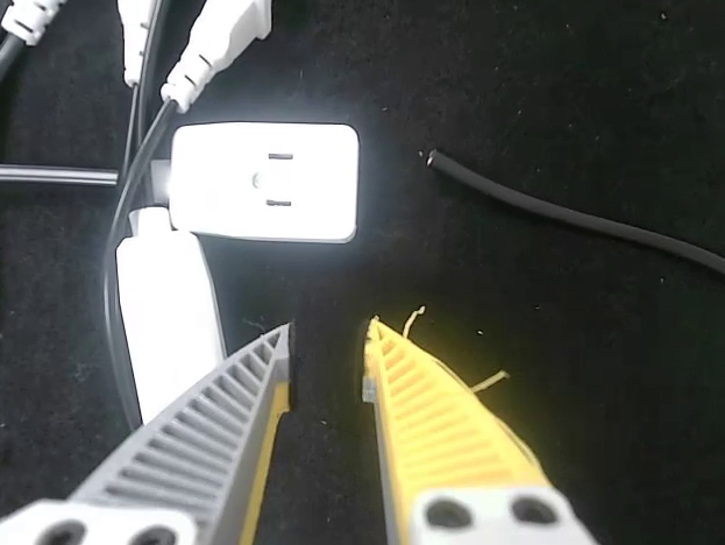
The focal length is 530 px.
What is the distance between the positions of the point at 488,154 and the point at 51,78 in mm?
132

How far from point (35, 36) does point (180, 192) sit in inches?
2.49

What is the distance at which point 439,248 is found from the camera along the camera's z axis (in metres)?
0.162

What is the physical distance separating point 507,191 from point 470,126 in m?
0.023

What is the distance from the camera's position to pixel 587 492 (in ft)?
0.539

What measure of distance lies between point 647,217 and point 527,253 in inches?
1.57

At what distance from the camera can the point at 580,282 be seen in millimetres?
166

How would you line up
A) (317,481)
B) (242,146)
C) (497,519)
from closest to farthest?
(497,519), (242,146), (317,481)

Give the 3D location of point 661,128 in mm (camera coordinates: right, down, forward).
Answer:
(94, -45, 169)

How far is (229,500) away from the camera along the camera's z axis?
7.9cm

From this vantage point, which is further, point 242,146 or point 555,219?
point 555,219

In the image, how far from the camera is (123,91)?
0.508 ft

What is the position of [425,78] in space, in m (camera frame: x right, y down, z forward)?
(0.019, -0.060, 0.163)

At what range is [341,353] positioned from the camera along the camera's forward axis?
15.9 cm

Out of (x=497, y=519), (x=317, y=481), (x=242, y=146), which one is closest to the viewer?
(x=497, y=519)

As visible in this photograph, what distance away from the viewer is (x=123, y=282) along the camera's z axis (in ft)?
0.415

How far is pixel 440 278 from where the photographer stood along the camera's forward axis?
0.531 feet

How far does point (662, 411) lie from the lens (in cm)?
16.7

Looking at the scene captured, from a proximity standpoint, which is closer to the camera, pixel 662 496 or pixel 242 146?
pixel 242 146

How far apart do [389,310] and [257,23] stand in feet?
0.293

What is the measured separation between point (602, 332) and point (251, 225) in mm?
111

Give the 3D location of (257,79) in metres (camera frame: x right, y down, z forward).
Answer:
(-0.032, -0.058, 0.159)

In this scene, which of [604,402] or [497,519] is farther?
[604,402]
